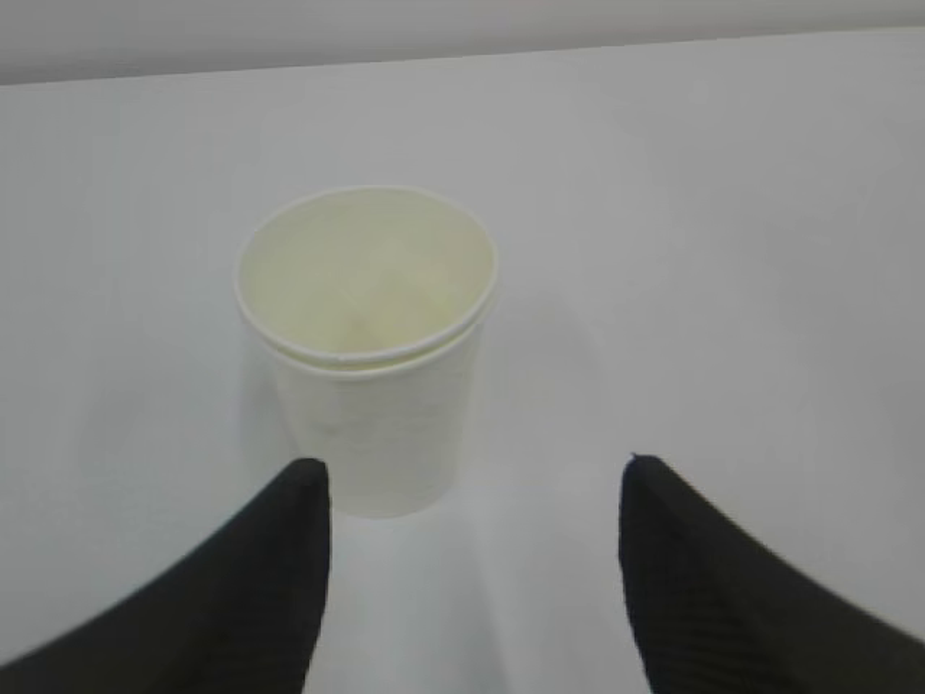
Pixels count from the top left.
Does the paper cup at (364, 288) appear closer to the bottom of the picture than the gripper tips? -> No.
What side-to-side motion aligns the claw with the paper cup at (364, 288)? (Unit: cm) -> Left by 4 centimetres.
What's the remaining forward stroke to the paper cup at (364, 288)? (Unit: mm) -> 121 millimetres.
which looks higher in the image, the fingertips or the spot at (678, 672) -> The fingertips.
